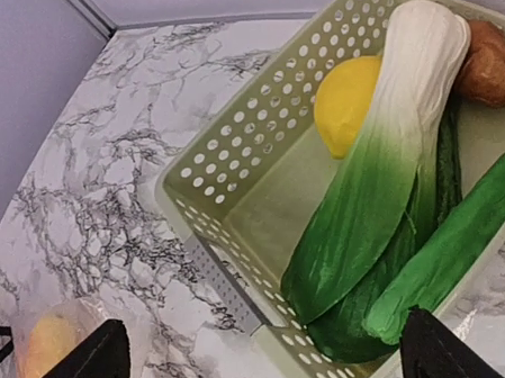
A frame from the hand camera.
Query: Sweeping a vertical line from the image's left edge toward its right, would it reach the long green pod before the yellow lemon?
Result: No.
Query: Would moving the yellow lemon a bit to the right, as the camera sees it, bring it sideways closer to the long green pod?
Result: Yes.
